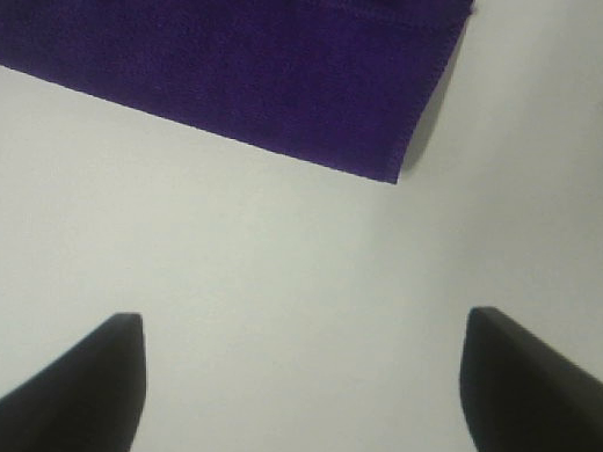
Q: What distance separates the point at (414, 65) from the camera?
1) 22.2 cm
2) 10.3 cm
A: 1) 22.2 cm
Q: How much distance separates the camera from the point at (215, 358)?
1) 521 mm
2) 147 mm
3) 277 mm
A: 3) 277 mm
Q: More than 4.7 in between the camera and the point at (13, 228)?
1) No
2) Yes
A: 2) Yes
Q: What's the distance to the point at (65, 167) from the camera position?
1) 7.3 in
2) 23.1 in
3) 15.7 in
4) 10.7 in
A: 4) 10.7 in
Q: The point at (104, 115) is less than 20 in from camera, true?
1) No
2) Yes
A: 2) Yes
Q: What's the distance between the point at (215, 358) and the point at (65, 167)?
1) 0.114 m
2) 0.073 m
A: 1) 0.114 m
